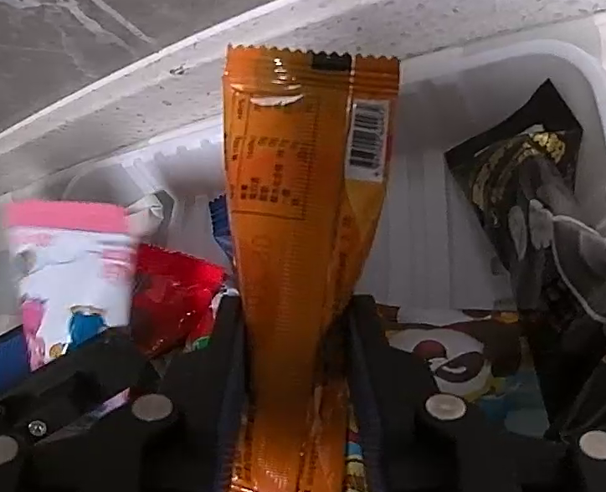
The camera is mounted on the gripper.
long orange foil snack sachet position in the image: (x=300, y=238)
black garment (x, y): not found
